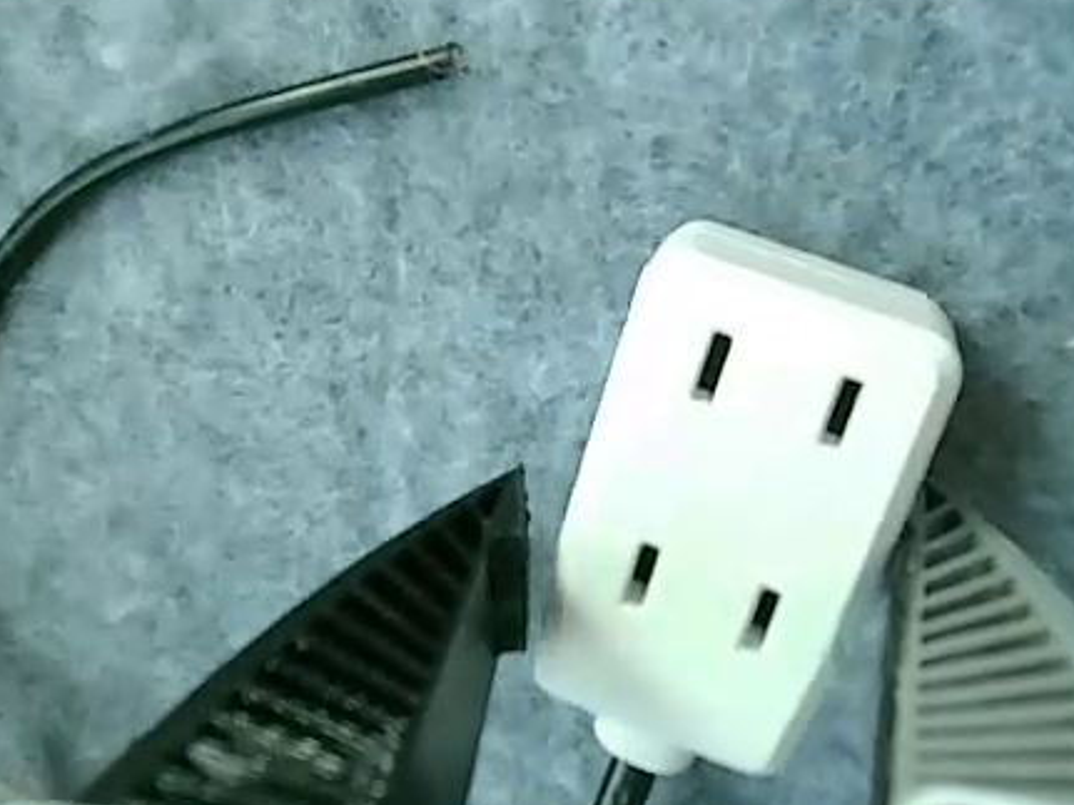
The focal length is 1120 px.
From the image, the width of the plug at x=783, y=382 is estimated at 3.0cm.
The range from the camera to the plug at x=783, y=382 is 10.2cm.
